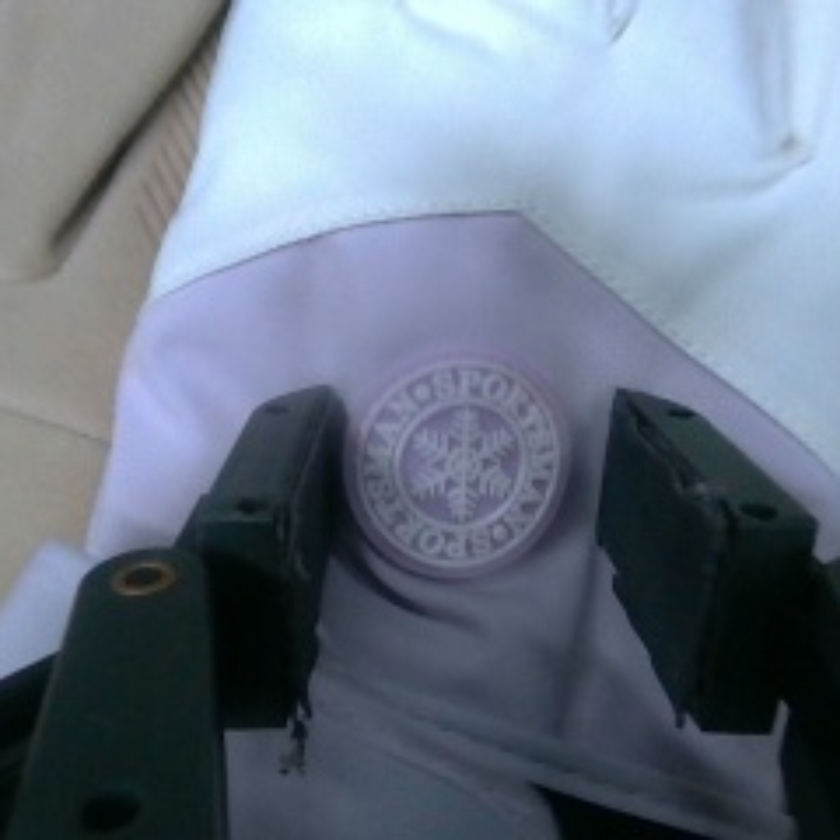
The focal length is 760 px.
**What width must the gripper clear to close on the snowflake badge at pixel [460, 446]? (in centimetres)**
approx. 2.7 cm

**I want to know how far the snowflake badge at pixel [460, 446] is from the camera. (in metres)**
approx. 0.098 m

